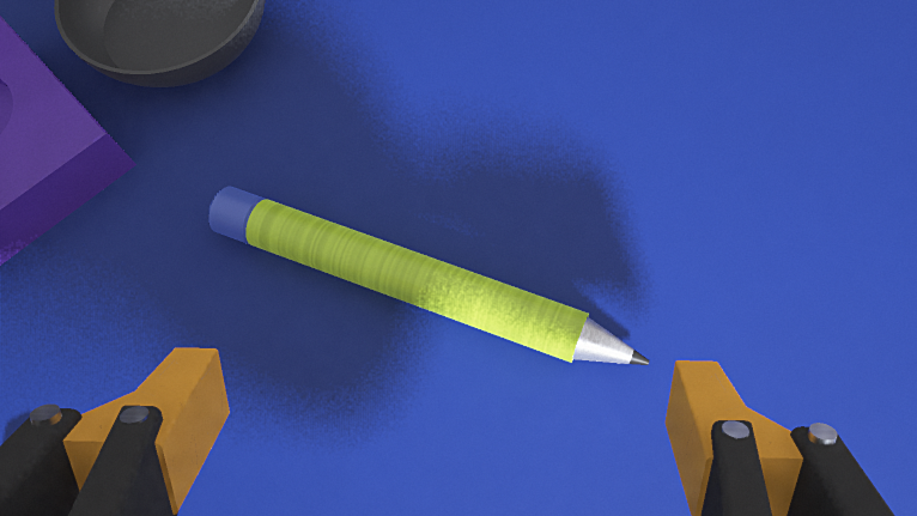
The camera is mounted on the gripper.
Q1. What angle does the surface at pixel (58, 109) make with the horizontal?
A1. 0°

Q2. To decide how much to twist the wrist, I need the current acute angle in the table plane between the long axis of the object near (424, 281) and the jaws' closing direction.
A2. 20°

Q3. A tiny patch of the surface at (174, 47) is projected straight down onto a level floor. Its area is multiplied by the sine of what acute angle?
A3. 90°

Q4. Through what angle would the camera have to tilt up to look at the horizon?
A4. 66°

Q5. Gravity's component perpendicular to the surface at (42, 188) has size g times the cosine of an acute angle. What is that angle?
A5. 89°

